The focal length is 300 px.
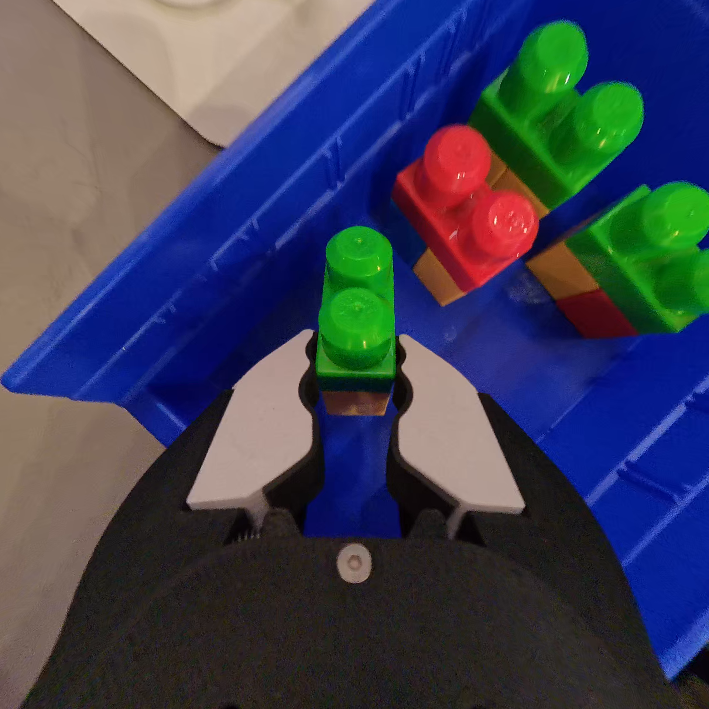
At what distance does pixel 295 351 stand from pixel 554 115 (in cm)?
15.5

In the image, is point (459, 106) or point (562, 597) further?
point (459, 106)

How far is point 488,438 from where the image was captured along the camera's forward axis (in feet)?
0.256

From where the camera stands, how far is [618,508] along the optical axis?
0.439 ft

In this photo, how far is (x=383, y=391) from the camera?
124 mm

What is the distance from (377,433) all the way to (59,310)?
22.0cm

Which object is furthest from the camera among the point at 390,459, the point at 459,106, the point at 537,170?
the point at 459,106

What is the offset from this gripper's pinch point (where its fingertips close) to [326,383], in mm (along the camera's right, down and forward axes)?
(-12, 19, -28)

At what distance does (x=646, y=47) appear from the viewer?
0.434ft

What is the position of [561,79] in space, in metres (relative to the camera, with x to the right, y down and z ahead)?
(0.081, -0.107, 0.116)

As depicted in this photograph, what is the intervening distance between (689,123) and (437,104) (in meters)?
0.117

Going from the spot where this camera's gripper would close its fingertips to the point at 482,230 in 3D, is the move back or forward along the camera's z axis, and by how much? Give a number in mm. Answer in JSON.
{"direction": "back", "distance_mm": 28}

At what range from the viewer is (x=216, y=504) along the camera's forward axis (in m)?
0.063

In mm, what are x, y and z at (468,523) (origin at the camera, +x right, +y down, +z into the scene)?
(24, 35, 62)

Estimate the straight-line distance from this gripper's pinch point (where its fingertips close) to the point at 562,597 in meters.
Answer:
0.112

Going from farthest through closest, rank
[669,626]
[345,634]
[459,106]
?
[459,106] > [669,626] > [345,634]

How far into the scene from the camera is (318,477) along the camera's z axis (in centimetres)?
7.6

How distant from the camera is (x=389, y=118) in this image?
0.133m

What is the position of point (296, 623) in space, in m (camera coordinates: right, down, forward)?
(-0.008, 0.039, 0.044)

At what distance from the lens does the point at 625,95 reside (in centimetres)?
11.4

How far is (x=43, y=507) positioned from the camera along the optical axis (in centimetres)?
19.3

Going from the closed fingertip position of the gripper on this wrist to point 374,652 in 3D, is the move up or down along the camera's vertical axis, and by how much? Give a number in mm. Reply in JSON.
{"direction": "down", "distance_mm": 49}

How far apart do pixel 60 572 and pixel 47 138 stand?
28.0 centimetres

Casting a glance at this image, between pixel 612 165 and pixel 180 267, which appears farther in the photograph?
pixel 612 165

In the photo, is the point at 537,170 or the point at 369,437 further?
the point at 369,437

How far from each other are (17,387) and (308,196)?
123 mm
